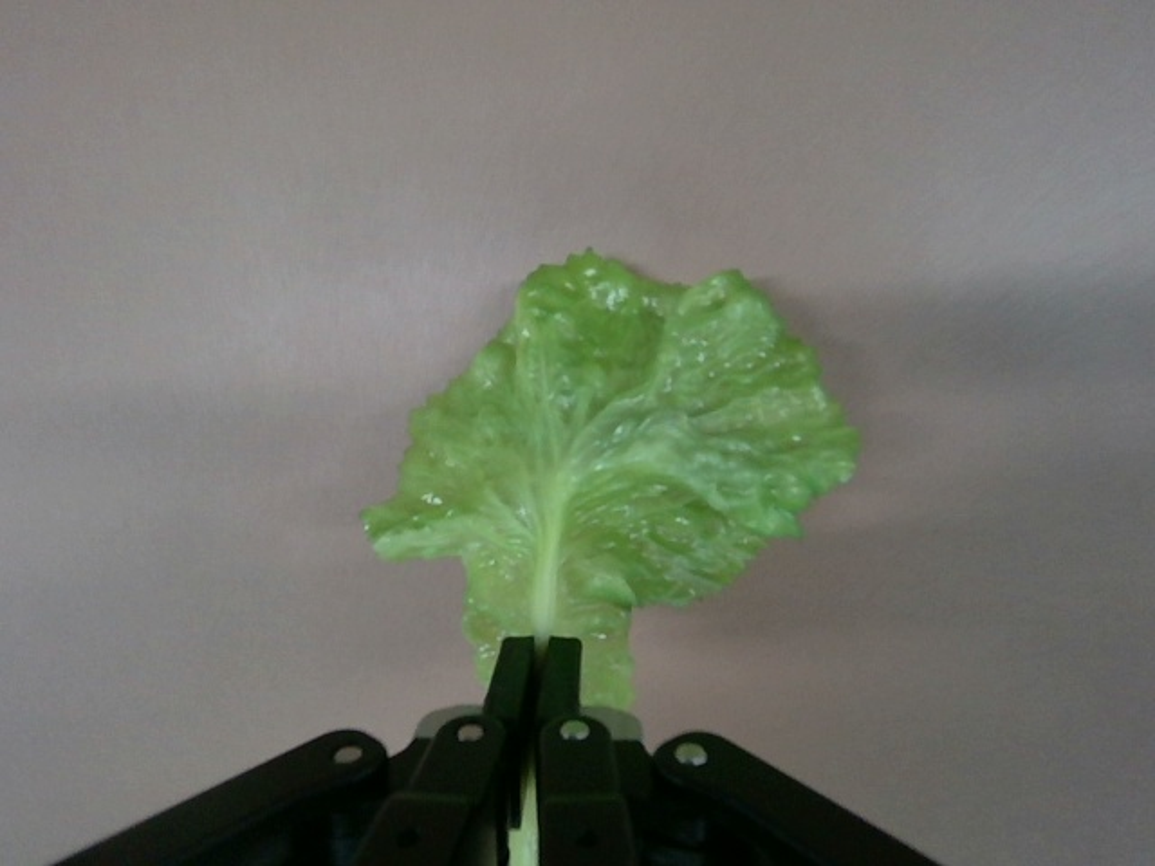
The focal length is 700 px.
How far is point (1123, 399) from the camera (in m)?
0.22
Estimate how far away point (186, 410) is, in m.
0.27
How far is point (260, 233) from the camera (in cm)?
25.2
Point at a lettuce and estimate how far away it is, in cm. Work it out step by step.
Pixel: (643, 428)
Endpoints: (466, 602), (767, 301)
Size in the image = √((767 - 466)² + (602 - 301)²) = 426 px
Physical size ≈ 11.8 cm
Depth = focal length · physical size / size in the image = 700 · 11.8 / 426 = 19.4 cm
